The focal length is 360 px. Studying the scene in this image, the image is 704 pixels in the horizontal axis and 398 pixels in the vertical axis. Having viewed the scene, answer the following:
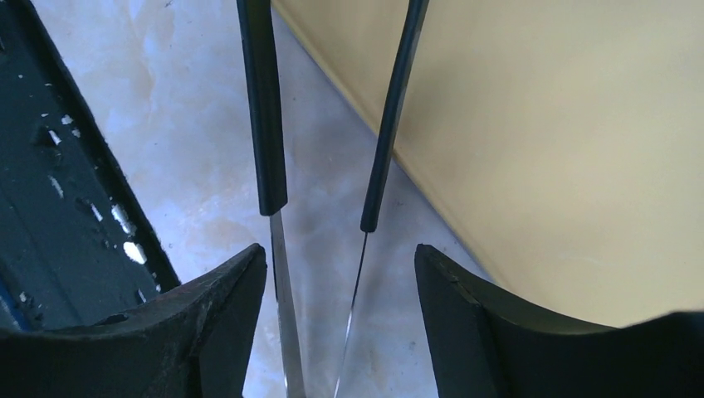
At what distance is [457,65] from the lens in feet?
0.497

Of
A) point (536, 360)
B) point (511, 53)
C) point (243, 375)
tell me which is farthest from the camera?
point (511, 53)

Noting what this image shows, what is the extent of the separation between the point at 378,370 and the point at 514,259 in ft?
0.276

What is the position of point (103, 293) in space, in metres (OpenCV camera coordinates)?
(-0.114, 0.042, 0.163)

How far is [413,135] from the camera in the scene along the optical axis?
6.09 inches

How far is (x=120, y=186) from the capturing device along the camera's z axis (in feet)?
0.526

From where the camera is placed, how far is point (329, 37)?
5.78 inches

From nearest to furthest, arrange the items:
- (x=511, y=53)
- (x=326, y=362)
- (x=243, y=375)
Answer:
(x=243, y=375) → (x=511, y=53) → (x=326, y=362)

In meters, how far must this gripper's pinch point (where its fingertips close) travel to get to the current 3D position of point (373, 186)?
0.030

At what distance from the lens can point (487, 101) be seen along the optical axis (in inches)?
6.06

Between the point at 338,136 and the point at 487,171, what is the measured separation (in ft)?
0.223

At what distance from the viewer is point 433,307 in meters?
0.118

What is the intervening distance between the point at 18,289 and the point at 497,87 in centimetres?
22.9

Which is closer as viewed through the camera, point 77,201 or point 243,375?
point 243,375

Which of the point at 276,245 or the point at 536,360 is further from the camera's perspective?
the point at 276,245

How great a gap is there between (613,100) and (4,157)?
0.872 ft

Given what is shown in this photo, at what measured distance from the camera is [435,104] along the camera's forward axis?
0.153m

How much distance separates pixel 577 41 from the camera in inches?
5.99

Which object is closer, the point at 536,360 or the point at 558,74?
the point at 536,360

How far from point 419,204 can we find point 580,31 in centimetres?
10.1

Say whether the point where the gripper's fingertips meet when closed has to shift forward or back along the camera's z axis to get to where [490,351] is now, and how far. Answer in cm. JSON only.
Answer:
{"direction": "back", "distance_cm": 7.6}

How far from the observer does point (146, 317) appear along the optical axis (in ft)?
0.248

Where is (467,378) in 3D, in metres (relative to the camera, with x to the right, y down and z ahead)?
(0.028, 0.043, 0.087)

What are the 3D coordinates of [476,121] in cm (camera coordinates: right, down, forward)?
(5.4, -3.5, 15.5)

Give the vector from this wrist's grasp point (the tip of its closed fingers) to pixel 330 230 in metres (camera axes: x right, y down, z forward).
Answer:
(-0.006, -0.007, 0.018)

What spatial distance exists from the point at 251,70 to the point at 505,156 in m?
0.110

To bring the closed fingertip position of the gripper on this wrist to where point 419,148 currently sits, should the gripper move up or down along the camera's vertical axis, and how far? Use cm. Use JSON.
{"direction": "up", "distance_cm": 4.3}
